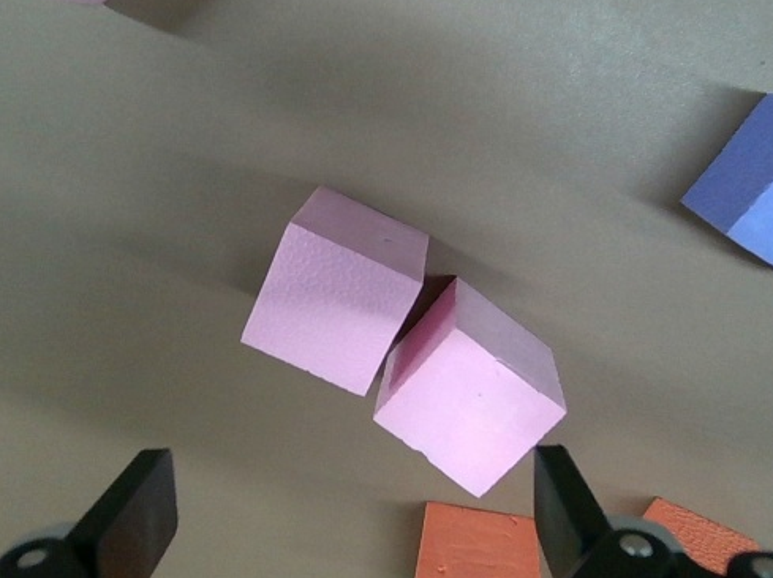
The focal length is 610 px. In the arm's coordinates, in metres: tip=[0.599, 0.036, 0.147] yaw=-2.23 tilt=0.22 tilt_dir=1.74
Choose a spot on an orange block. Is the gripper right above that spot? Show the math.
Orange block: at (478, 562)
Spot straight below the gripper: (398, 319)
Gap right in the picture ~ 0.037 m
Gap up in the picture ~ -0.144 m
Picture right, in the arm's axes = (cos(yaw), sin(yaw)) = (cos(-2.23), sin(-2.23)) = (-0.612, -0.790)
Picture up, in the arm's axes = (-sin(yaw), cos(yaw)) = (0.790, -0.612)
Move = gap right * picture right + gap up * picture up = 0.037 * (-0.612, -0.790) + (-0.144) * (0.790, -0.612) = (-0.136, 0.059) m
Goal = tip + move = (0.599, 0.036) + (-0.136, 0.059) = (0.463, 0.095) m
Length of the move = sqrt((-0.136)**2 + 0.059**2) = 0.148 m
Lined up (within 0.02 m)? 0.148 >= 0.02, so no
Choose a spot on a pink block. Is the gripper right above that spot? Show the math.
Pink block: at (471, 395)
Spot straight below the gripper: (398, 319)
Gap right in the picture ~ 0.031 m
Gap up in the picture ~ -0.035 m
Picture right, in the arm's axes = (cos(yaw), sin(yaw)) = (cos(-2.23), sin(-2.23)) = (-0.612, -0.790)
Picture up, in the arm's axes = (-sin(yaw), cos(yaw)) = (0.790, -0.612)
Move = gap right * picture right + gap up * picture up = 0.031 * (-0.612, -0.790) + (-0.035) * (0.790, -0.612) = (-0.047, -0.003) m
Goal = tip + move = (0.599, 0.036) + (-0.047, -0.003) = (0.552, 0.033) m
Length of the move = sqrt((-0.047)**2 + (-0.003)**2) = 0.047 m
Lined up (within 0.02 m)? 0.047 >= 0.02, so no
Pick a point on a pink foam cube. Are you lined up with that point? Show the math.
Pink foam cube: at (345, 278)
Spot straight below the gripper: (398, 319)
Gap right in the picture ~ -0.021 m
Gap up in the picture ~ 0.017 m
Picture right, in the arm's axes = (cos(yaw), sin(yaw)) = (cos(-2.23), sin(-2.23)) = (-0.612, -0.790)
Picture up, in the arm's axes = (-sin(yaw), cos(yaw)) = (0.790, -0.612)
Move = gap right * picture right + gap up * picture up = -0.021 * (-0.612, -0.790) + 0.017 * (0.790, -0.612) = (0.026, 0.006) m
Goal = tip + move = (0.599, 0.036) + (0.026, 0.006) = (0.625, 0.042) m
Length of the move = sqrt(0.026**2 + 0.006**2) = 0.027 m
Lined up (within 0.02 m)? 0.027 >= 0.02, so no
